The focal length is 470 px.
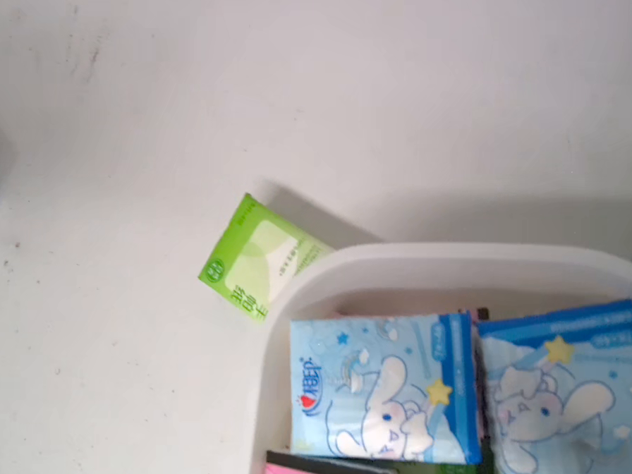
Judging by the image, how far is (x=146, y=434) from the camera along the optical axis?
0.26 meters

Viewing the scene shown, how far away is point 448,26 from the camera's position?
0.940 feet

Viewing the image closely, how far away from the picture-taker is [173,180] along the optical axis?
1.009 feet

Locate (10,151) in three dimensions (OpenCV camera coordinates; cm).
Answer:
(-23.1, -5.9, 35.7)

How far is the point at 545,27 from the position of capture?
10.68 inches

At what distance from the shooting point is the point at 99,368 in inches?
11.16

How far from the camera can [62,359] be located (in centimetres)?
29.3

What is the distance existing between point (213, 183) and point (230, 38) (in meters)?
0.10

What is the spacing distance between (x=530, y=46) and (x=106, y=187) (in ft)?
0.88

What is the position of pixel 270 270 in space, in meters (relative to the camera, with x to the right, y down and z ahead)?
(-0.023, 0.017, 0.239)

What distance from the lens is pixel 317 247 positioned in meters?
0.24

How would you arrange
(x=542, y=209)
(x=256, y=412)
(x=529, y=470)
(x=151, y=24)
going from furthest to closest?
1. (x=151, y=24)
2. (x=542, y=209)
3. (x=256, y=412)
4. (x=529, y=470)

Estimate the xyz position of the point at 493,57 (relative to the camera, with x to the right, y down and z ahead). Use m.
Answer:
(0.094, -0.088, 0.274)

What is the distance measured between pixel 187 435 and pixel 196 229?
0.12 meters

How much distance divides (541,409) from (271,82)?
231 millimetres

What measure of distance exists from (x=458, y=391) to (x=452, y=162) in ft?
0.42

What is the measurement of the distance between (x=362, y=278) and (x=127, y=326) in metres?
0.17

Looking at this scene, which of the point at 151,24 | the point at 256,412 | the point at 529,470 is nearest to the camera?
the point at 529,470

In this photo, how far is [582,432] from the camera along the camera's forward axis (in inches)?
6.15

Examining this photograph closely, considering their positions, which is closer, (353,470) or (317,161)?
(353,470)

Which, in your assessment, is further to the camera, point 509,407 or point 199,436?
point 199,436

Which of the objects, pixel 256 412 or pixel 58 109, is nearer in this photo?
pixel 256 412

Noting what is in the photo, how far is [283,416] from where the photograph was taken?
0.20 metres
